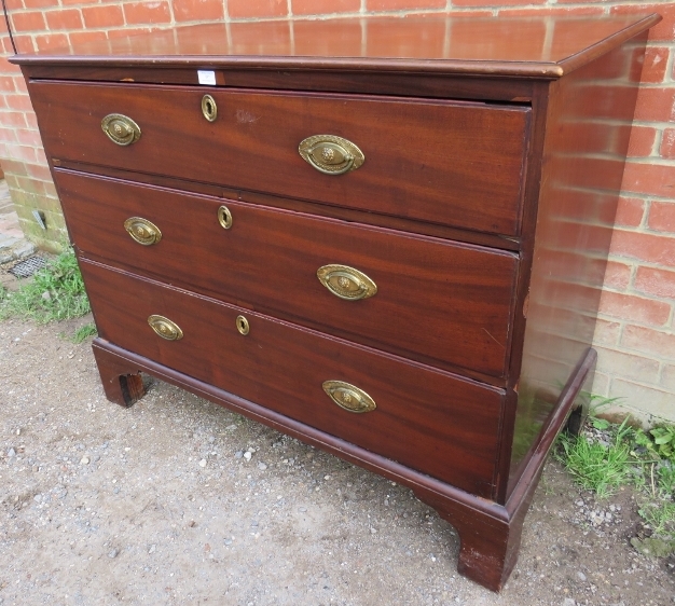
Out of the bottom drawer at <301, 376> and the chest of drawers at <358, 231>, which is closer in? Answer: The chest of drawers.
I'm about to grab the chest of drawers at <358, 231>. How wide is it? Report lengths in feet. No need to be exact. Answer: 4 feet.
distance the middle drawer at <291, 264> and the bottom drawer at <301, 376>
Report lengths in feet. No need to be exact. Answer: 1 foot.
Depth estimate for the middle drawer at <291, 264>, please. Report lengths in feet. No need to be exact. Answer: 6 feet.
